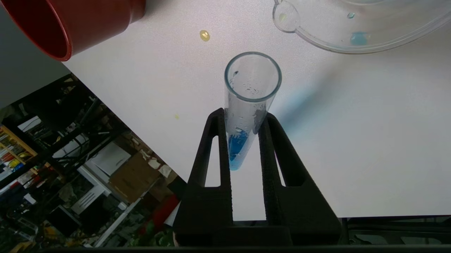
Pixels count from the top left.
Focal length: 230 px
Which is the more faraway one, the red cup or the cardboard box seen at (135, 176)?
cardboard box

